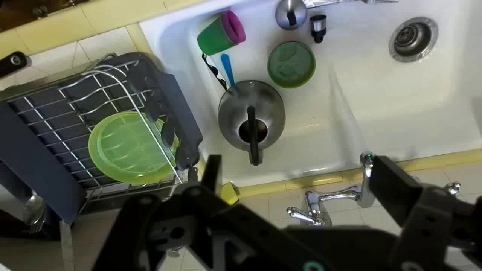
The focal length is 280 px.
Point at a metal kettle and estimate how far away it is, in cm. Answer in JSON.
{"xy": [251, 116], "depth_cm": 63.0}
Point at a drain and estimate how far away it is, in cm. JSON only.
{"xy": [414, 36], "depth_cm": 67.8}
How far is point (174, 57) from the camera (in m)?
0.634
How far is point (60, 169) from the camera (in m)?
0.658
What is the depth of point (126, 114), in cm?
56.3
